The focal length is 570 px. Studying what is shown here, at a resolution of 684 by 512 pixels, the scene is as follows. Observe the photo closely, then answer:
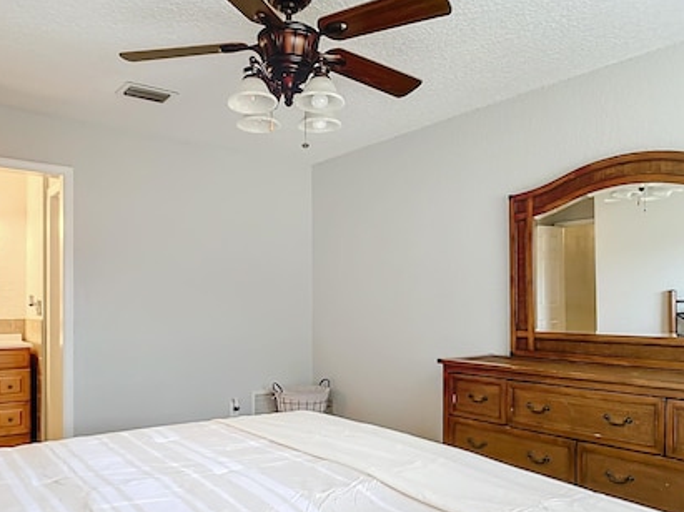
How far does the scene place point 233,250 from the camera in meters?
4.48

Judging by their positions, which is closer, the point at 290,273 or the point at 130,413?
the point at 130,413

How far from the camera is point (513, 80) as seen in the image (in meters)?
3.23

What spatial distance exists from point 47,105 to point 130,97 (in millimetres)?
573

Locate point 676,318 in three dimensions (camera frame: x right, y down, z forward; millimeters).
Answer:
(1546, 298, 2781)

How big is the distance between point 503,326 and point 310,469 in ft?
6.90

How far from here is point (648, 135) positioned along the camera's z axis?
2923 millimetres

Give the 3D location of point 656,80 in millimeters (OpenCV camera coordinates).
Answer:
(1479, -823, 2899)

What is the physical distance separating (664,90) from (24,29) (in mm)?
2934

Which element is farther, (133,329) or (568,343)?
(133,329)

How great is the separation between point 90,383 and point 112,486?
95.7 inches

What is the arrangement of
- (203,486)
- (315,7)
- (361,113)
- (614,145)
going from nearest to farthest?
(203,486) → (315,7) → (614,145) → (361,113)

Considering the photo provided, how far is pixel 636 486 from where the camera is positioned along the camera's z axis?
2371mm

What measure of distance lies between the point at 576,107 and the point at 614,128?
0.25 meters

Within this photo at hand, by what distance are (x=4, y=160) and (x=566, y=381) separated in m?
3.40

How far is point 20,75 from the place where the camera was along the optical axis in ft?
9.78

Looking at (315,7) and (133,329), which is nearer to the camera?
(315,7)

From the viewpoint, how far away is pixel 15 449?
1871mm

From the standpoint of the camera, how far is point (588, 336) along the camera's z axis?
10.1ft

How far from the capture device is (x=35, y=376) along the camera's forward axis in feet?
15.1

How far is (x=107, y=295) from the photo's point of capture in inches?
150

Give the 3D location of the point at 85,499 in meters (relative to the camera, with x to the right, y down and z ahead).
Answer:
(-0.66, 0.63, 1.40)

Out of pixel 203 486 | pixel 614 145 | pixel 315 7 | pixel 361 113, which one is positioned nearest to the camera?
pixel 203 486
